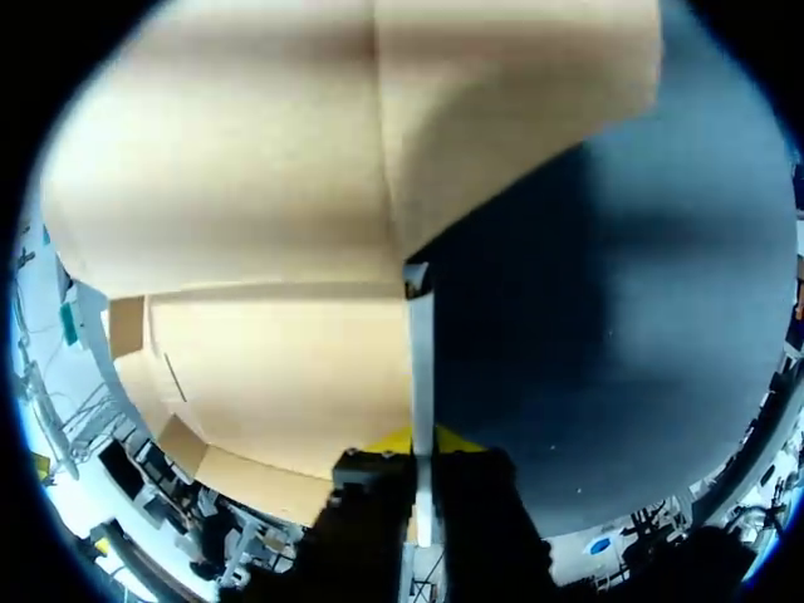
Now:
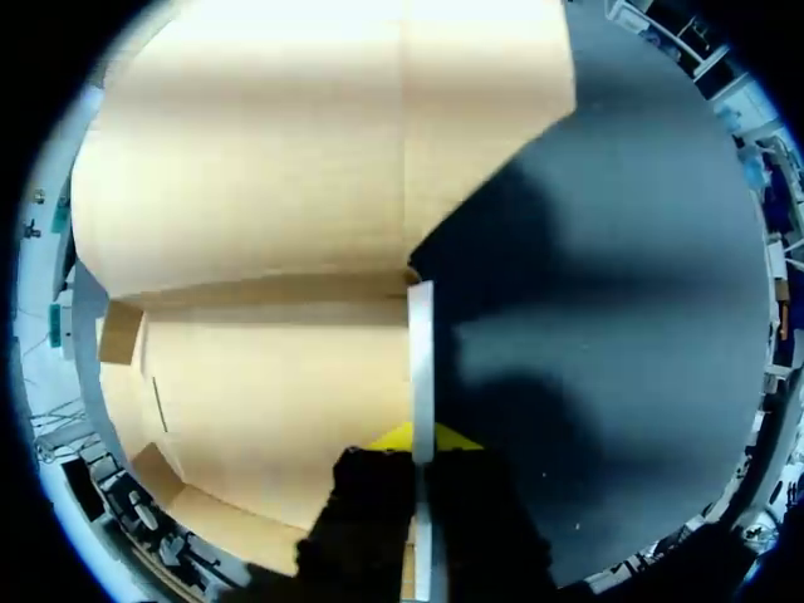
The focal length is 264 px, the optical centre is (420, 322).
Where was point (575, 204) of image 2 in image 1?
[620, 164]
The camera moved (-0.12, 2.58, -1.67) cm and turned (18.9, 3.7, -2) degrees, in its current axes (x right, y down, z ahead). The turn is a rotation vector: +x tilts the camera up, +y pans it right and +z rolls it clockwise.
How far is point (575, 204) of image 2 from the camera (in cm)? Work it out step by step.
Match in image 1: (620, 164)
Lens distortion: too large to triangulate
Estimated depth ≈ 10.9 cm
